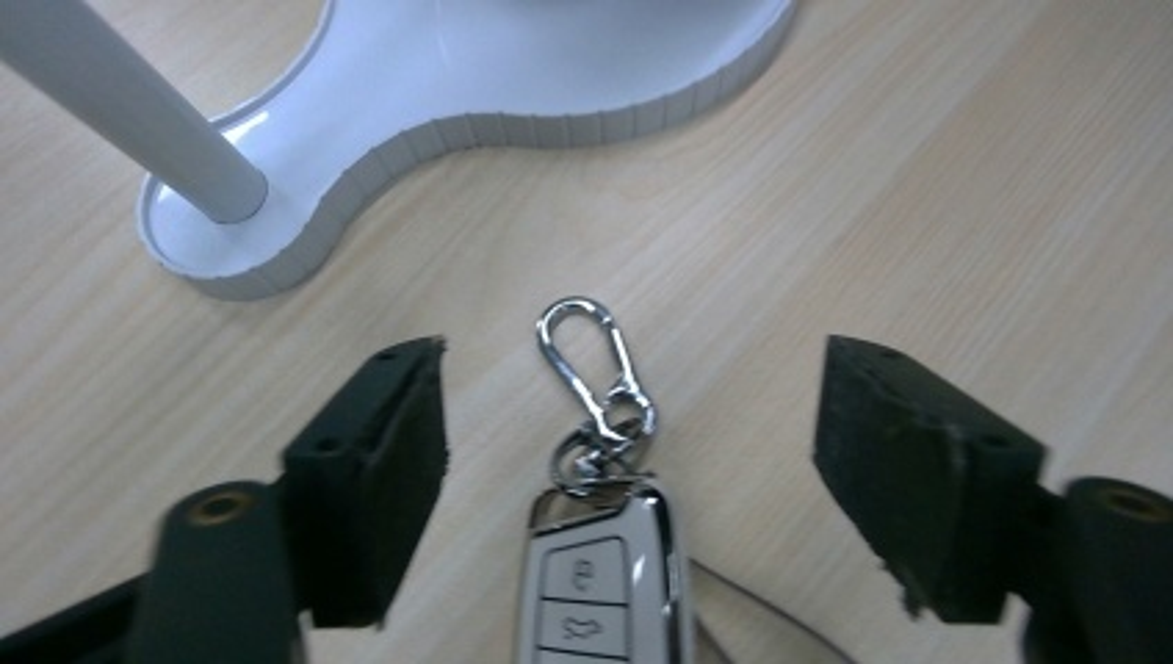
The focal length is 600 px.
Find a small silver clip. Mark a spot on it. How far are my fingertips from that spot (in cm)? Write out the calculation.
Where the fingertips would meet: pixel (637, 372), depth ~ 11.4 cm
Small silver clip: pixel (623, 394), depth ~ 16.5 cm
Ahead = object depth - fingertip depth = 16.5 - 11.4 = 5.1 cm
Right of the fingertips ~ 0.1 cm
Down from the fingertips ~ 0.9 cm
Total distance = sqrt(ahead**2 + right**2 + down**2) = sqrt(5.1**2 + 0.1**2 + 0.9**2) = 5.2 cm
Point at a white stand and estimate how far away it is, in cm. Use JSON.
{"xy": [424, 78], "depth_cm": 18.9}
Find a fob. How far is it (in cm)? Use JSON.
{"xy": [604, 579], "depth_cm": 12.7}
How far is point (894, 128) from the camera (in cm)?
18.8
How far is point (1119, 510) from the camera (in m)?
0.061
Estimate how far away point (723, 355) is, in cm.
16.8
